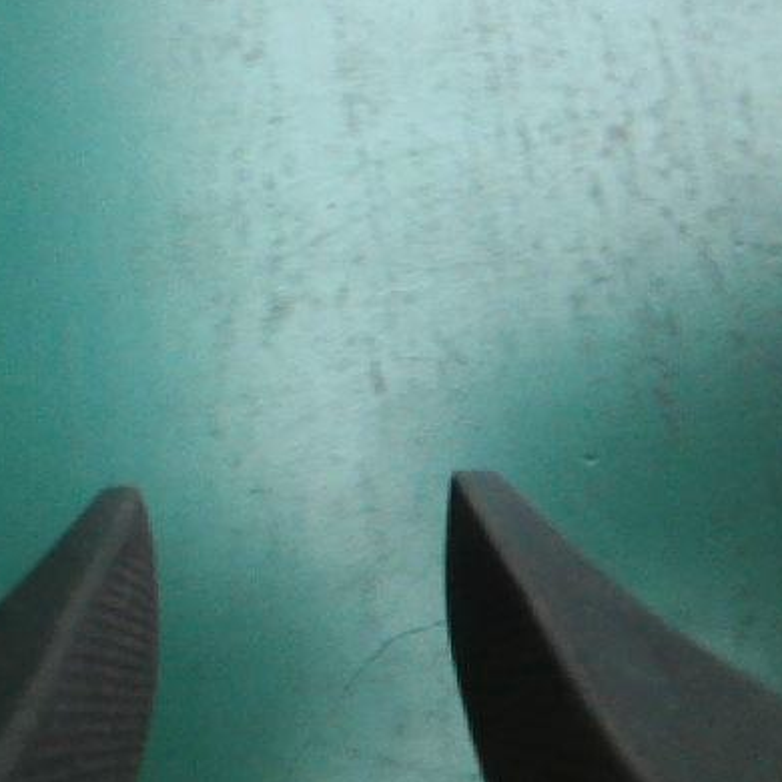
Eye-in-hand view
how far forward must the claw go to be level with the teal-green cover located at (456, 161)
Estimated 180 millimeters.
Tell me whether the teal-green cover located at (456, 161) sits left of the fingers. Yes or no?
no
